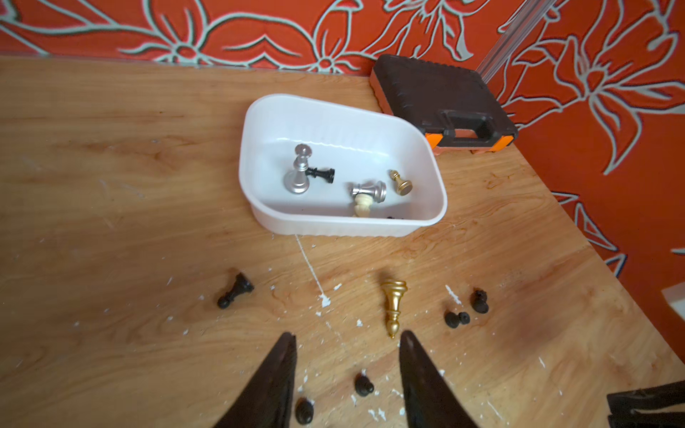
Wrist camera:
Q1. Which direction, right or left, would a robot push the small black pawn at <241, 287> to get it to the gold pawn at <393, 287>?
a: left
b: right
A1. b: right

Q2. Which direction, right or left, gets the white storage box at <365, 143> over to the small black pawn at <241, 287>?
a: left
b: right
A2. a: left

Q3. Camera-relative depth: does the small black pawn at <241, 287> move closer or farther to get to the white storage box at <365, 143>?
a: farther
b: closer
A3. a: farther

